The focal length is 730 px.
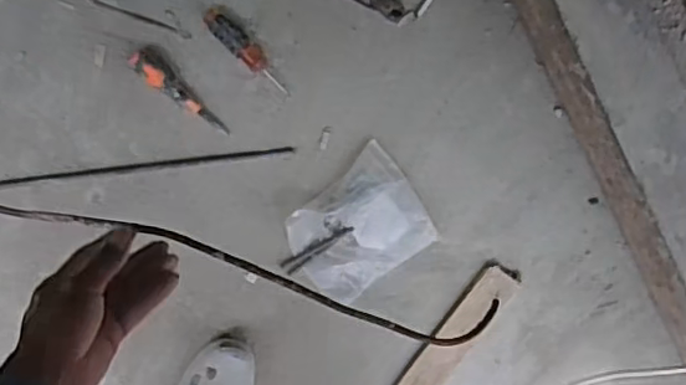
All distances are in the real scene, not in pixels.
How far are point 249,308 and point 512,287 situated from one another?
1.274ft

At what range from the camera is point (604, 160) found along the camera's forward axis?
3.332 feet

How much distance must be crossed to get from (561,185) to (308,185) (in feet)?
1.25

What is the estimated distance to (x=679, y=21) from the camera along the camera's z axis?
1050mm

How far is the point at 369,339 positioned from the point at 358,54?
0.41 metres

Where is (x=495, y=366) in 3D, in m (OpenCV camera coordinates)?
(0.229, 0.262, 1.091)

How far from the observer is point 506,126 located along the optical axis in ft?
3.55

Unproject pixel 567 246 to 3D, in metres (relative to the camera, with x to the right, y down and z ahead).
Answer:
(0.340, 0.082, 1.100)

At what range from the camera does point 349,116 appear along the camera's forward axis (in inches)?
40.91

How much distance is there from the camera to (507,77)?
1069mm

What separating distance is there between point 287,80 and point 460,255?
364 millimetres

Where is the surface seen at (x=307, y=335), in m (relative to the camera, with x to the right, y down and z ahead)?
(-0.051, 0.209, 1.056)

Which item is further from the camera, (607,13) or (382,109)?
(382,109)

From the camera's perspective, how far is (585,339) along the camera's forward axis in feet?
3.66

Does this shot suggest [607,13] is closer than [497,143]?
Yes

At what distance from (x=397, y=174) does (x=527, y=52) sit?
262 mm

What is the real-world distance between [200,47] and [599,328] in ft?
2.38

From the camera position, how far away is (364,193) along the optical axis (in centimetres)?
103.5

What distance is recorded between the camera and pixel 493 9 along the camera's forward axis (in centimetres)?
105.1

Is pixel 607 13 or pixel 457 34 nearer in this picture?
pixel 607 13

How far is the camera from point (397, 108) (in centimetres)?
105.3
